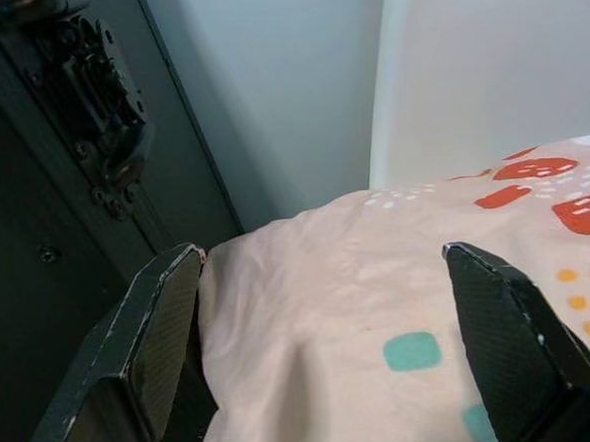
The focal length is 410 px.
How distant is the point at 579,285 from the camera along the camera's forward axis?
0.557 ft

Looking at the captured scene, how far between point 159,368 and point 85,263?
132 mm

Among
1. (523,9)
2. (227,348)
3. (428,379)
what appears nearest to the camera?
(428,379)

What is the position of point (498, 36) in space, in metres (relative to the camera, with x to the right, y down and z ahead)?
(0.173, -0.157, 0.342)

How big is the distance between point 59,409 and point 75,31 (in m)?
0.200

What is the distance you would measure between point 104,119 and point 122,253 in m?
0.070

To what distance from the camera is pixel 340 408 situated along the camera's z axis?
0.531 ft

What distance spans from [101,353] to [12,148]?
0.125m

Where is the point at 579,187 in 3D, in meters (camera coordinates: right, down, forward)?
(0.163, -0.019, 0.231)

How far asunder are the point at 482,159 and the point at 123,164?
311 millimetres

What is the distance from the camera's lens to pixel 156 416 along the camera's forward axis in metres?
0.076

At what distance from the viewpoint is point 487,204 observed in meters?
0.245

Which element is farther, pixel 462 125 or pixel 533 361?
pixel 462 125

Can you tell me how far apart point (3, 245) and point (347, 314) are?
0.506ft

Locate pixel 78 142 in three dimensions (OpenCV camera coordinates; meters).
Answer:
(-0.101, -0.037, 0.189)

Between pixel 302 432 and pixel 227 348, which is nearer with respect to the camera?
pixel 302 432

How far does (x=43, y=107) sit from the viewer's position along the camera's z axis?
0.564 feet

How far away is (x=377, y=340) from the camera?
0.594 feet

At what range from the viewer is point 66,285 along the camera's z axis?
0.190 m

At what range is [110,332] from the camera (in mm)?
73

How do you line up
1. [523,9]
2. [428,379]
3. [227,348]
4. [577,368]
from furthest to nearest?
1. [523,9]
2. [227,348]
3. [428,379]
4. [577,368]

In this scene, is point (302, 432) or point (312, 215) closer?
point (302, 432)

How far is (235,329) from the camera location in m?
0.238
